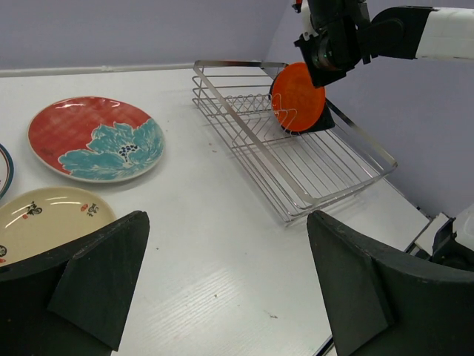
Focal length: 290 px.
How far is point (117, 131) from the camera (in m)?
0.539
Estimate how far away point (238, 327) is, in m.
0.390
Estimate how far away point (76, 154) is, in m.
0.472
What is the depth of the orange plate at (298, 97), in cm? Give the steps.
Real size ≈ 14.9 cm
Edges: (277, 75), (316, 123)
Apparent size = sqrt((316 - 277)^2 + (123 - 75)^2) = 62 px
Distance = focal length * real size / apparent size = 290 * 14.9 / 62 = 69.7 cm
